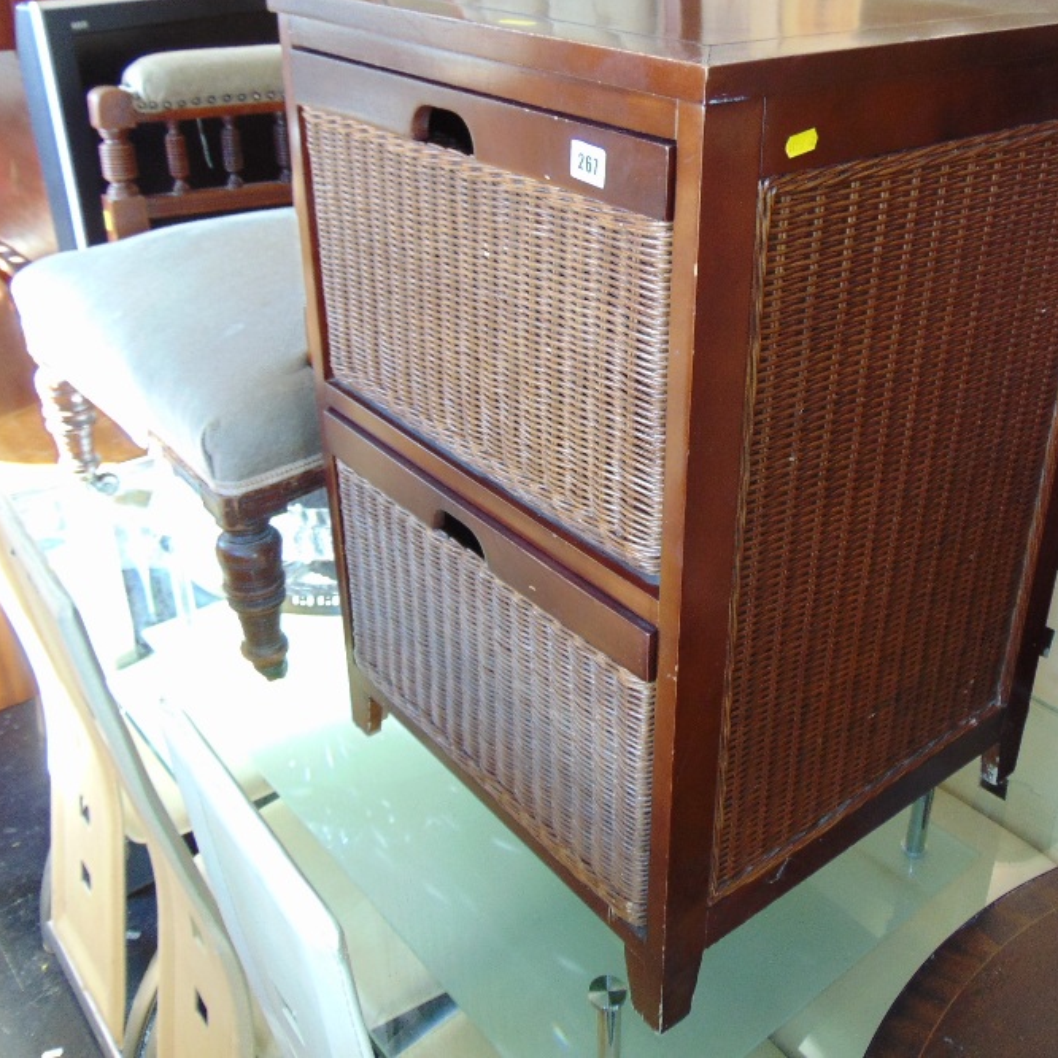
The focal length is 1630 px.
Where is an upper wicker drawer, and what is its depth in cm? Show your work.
Position in the image: (501, 304)
Endpoints: (339, 65), (658, 571)
Apparent span = √((658 - 339)² + (571 - 65)²) = 598 px
Real span ≈ 37.4 cm
Depth = focal length · real span / apparent span = 1630 · 37.4 / 598 = 101.9 cm
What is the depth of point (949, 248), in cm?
99.0
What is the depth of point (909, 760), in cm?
121.9
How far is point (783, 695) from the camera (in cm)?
106.0
